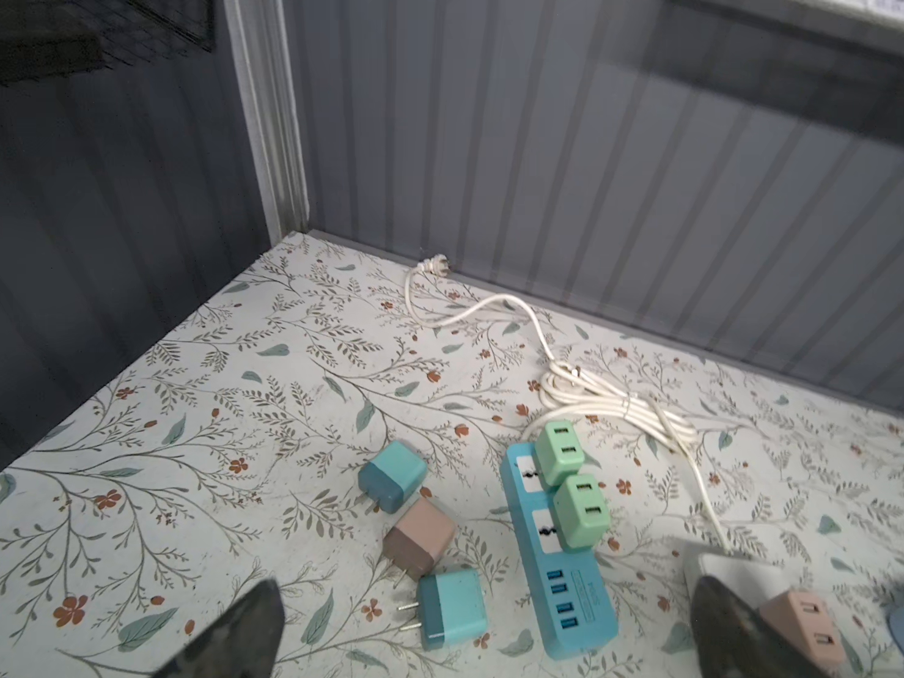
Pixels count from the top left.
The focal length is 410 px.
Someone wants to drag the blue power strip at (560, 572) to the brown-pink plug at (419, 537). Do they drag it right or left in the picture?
left
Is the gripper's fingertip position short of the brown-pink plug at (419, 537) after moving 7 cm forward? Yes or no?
Yes
